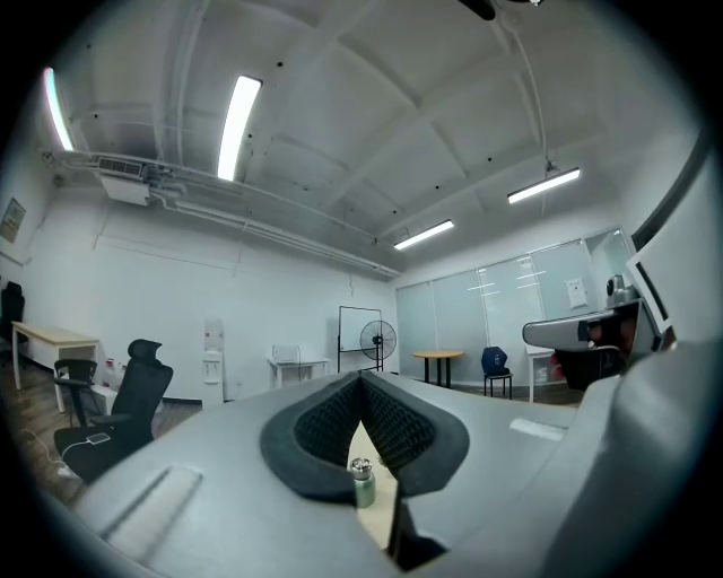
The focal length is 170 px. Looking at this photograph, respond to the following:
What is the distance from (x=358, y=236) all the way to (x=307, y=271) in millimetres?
1457

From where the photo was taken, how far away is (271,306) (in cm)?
262.4

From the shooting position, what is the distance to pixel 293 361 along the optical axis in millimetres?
2096

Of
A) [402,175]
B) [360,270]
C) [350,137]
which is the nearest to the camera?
[350,137]

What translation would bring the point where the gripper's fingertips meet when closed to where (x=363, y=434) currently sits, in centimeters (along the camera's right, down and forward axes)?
(0.3, 59.2, 50.4)

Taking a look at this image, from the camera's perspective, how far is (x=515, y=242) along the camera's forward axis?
2.533 meters

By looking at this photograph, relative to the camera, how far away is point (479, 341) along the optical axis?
2.800m

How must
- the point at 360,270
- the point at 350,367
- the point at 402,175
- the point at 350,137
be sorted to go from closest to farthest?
1. the point at 350,137
2. the point at 402,175
3. the point at 350,367
4. the point at 360,270

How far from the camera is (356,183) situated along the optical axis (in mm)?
2754

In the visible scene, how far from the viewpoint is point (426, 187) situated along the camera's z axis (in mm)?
2787

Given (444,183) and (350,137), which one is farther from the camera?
(444,183)

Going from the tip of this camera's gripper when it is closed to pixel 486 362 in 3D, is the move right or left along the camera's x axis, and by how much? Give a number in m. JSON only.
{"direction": "right", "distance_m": 1.971}

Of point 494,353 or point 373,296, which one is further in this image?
point 373,296

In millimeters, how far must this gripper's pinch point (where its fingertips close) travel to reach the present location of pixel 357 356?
3677

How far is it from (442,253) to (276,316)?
371.2 centimetres

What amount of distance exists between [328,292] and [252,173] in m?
2.539

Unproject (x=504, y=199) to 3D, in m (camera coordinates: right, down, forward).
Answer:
(2.894, -1.793, 2.600)

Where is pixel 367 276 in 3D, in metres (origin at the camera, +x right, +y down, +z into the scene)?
(0.177, -0.304, 4.334)

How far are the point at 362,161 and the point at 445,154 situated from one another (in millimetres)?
1263

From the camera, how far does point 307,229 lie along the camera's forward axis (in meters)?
3.286

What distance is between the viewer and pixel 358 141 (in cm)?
197.2

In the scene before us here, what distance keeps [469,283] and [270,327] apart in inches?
150.03

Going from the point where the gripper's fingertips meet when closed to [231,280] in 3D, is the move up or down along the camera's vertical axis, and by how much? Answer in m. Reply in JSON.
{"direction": "up", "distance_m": 0.167}

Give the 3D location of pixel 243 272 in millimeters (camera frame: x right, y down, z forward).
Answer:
(-1880, -245, 2416)

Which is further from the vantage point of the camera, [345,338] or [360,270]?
[360,270]

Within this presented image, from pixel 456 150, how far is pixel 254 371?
180.51 inches

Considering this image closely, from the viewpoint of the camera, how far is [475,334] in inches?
113.75
